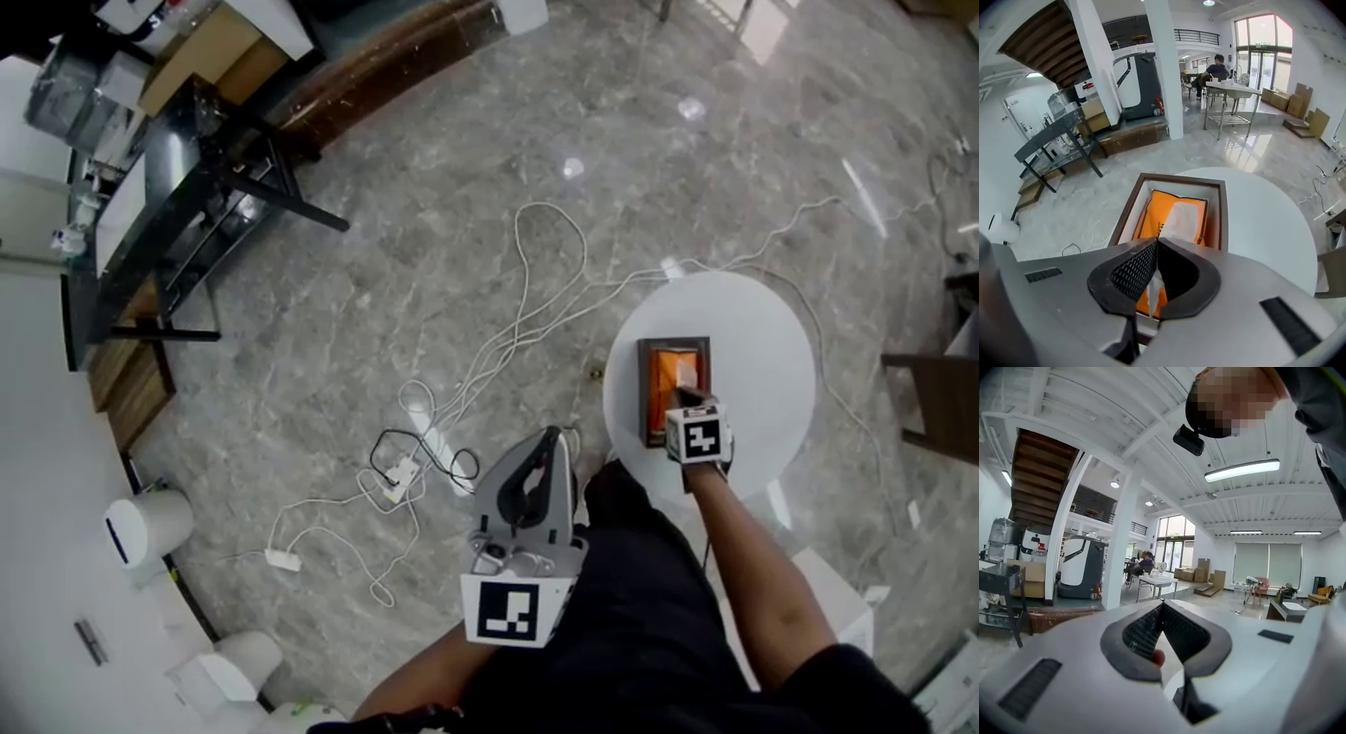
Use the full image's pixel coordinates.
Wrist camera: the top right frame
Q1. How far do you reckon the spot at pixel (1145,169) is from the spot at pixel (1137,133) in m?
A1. 0.59 m.

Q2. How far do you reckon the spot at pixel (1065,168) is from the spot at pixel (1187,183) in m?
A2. 2.44 m.

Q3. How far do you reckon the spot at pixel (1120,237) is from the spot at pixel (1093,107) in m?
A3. 1.84 m.

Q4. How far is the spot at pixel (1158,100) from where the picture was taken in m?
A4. 1.46 m.

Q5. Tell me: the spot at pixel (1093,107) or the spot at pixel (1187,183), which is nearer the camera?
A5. The spot at pixel (1187,183).

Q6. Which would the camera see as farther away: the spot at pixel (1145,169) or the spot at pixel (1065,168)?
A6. The spot at pixel (1065,168).

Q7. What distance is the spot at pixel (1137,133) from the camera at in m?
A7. 1.45 m.

